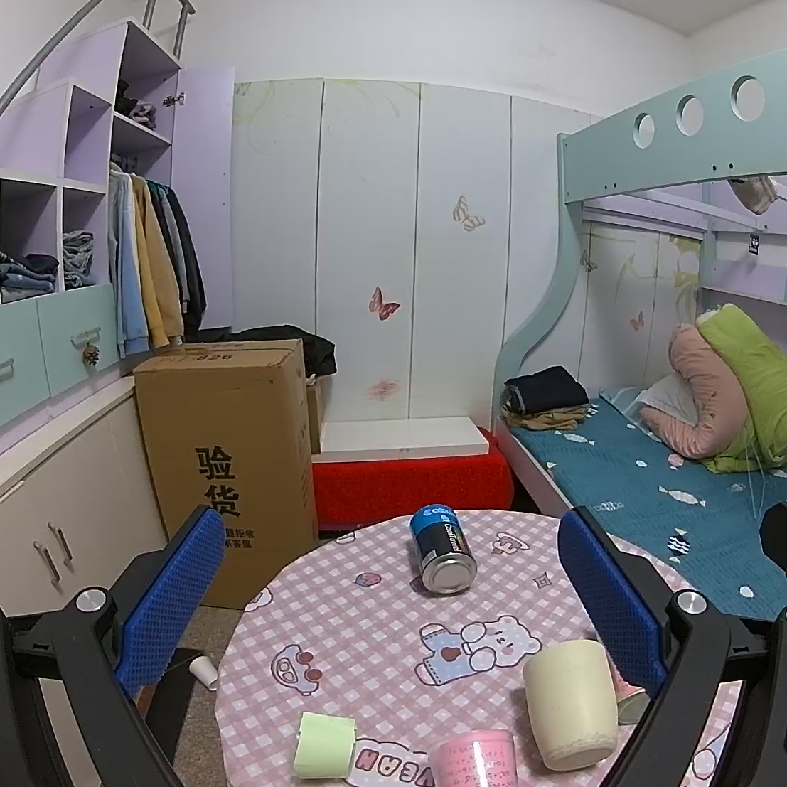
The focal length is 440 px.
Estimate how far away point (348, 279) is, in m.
1.699
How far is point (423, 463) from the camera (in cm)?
156.6
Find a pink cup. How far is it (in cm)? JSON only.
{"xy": [471, 760], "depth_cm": 22.3}
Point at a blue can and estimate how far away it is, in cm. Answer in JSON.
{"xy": [448, 568], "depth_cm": 45.6}
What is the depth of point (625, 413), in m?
1.764
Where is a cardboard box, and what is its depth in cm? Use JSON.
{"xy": [222, 414], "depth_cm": 106.0}
